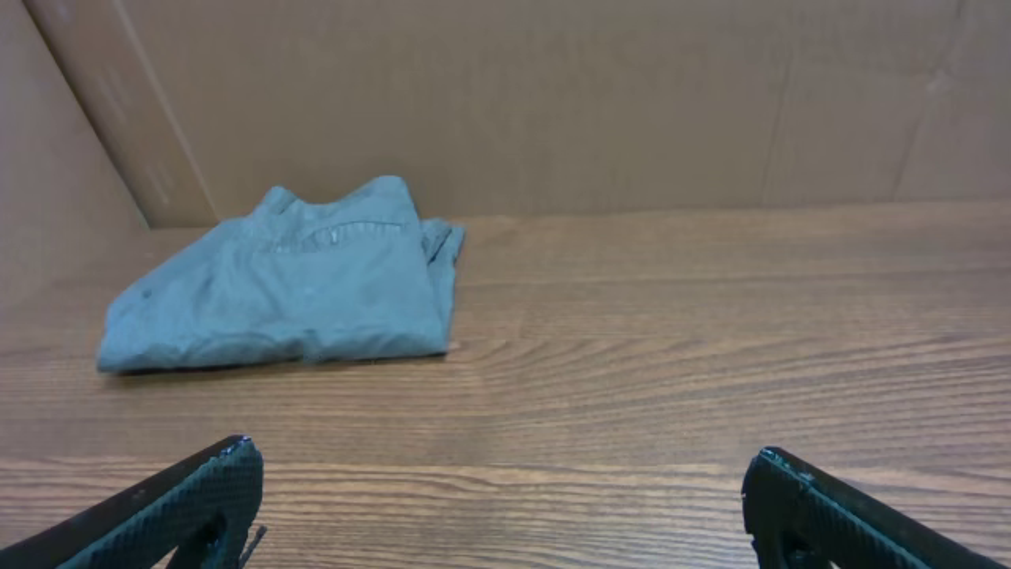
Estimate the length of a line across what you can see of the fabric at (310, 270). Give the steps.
Actual size ≈ 27.7 cm
Opposite edges: (139, 280), (453, 263)
Size in pixels = √((453 - 139)² + (280 - 263)²) = 314 px
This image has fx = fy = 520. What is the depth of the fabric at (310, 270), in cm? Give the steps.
Depth = focal length × actual size / size in pixels = 520 × 27.7 / 314 = 45.9 cm
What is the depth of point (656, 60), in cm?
50.8
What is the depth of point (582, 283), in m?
0.47
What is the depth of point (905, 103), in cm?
51.6
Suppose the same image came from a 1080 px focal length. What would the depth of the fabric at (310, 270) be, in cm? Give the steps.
Depth = focal length × actual size / size in pixels = 1080 × 27.7 / 314 = 95.3 cm
